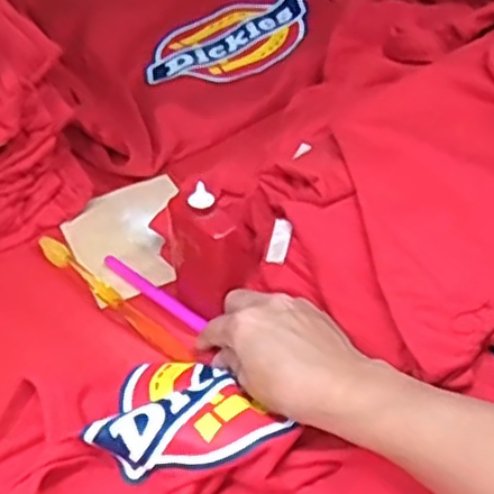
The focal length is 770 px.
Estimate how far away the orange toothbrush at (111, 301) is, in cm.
58.2
